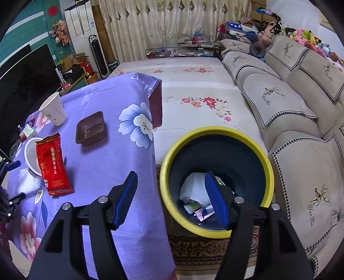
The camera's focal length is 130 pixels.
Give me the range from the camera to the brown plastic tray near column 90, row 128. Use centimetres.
Approx. 24.3 cm.
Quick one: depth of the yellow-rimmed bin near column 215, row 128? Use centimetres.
Approx. 28.6 cm.
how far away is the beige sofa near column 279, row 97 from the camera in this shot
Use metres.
Approx. 0.646 m.
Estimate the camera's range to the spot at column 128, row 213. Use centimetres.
Approx. 15.9 cm.
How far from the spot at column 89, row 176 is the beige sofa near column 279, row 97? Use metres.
Approx. 1.064 m.
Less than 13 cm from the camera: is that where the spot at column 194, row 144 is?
Nope.
